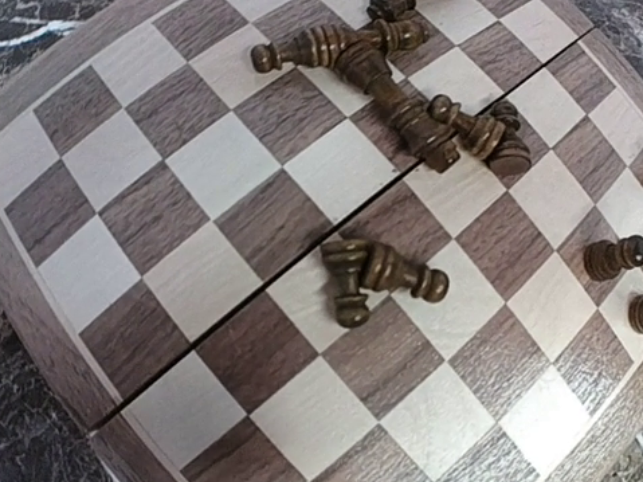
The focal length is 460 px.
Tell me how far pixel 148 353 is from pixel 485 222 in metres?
0.126

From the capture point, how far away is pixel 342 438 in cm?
14.0

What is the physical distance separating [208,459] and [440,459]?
7.8cm

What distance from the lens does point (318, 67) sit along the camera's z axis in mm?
170

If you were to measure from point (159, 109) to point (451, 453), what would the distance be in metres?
0.162

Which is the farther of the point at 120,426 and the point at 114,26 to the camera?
the point at 114,26

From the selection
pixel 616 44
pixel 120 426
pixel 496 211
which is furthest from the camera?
pixel 616 44

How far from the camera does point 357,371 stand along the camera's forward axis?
14.5 centimetres

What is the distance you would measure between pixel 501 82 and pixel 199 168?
125mm

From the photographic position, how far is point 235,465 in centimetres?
13.5

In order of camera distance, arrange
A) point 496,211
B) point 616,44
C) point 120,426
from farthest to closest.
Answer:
point 616,44, point 496,211, point 120,426

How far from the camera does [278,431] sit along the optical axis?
0.139m

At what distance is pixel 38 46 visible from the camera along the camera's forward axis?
0.638ft

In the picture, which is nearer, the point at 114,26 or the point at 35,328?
the point at 35,328

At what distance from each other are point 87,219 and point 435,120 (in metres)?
0.128

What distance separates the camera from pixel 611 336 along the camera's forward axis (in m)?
0.155

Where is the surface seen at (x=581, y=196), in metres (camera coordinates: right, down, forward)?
(0.105, -0.019, 0.166)

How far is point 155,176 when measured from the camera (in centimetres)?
15.6

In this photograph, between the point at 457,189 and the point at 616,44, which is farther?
the point at 616,44

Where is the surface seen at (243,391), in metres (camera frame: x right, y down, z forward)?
(-0.025, 0.048, 0.141)

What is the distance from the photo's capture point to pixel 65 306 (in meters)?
0.143

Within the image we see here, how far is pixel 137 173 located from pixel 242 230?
0.146 ft

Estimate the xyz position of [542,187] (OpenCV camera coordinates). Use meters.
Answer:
(0.086, -0.022, 0.165)
